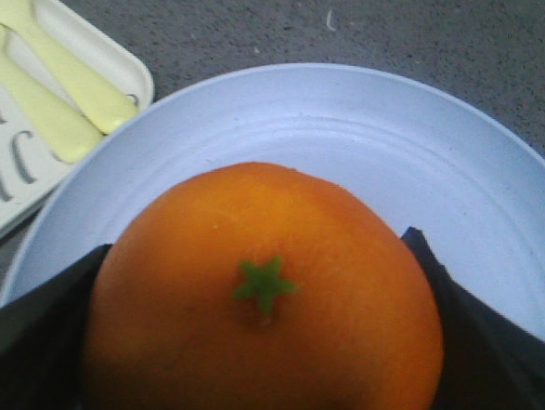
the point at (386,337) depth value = 7.9 cm
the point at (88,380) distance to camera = 8.5 cm
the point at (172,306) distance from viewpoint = 7.9 cm
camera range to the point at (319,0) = 28.2 cm
